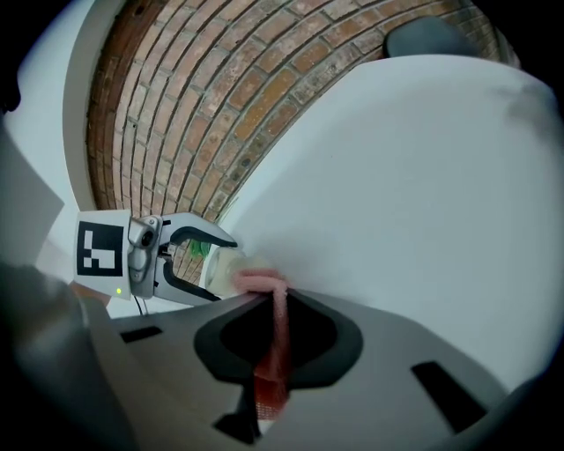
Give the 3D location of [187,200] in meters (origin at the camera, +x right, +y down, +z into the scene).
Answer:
(-0.375, -0.085, 0.459)

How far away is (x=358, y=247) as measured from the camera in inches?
3.20

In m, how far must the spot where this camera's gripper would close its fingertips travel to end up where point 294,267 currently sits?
0.03

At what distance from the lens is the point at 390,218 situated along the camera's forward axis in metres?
0.07

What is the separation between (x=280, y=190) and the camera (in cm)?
20.9

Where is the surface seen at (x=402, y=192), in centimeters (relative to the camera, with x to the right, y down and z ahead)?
(7.9, -1.9, 6.9)

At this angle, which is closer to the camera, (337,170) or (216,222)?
(337,170)

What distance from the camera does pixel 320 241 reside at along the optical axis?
10.9cm

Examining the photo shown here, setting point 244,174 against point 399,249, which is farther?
point 244,174

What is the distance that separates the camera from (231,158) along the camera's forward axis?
37.6cm

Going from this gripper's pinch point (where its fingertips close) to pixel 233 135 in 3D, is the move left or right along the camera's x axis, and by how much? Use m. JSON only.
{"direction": "left", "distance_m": 0.132}

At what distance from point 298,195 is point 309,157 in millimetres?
65

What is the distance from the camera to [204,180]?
0.41 metres

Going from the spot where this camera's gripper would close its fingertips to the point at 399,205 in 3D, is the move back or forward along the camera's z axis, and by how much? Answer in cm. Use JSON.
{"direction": "back", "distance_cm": 3.9}

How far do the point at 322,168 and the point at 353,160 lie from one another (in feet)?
0.13

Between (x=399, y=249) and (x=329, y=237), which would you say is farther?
(x=329, y=237)

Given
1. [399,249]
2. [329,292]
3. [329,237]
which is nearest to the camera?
[399,249]

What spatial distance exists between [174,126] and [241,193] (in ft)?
0.97

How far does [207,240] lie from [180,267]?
1.00 meters

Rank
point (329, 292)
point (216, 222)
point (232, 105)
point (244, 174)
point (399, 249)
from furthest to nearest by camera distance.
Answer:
point (216, 222) → point (244, 174) → point (232, 105) → point (329, 292) → point (399, 249)

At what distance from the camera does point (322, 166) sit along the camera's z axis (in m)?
0.15

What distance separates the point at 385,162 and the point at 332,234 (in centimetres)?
7.4

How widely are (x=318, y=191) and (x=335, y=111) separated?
0.17 m

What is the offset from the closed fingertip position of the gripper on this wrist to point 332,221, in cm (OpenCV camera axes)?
(5.0, -5.3, 0.1)

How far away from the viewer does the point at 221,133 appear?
0.32 m

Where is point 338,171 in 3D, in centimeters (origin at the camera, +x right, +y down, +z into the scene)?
(5.8, -5.1, 12.4)

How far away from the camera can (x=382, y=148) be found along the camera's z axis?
0.298 feet
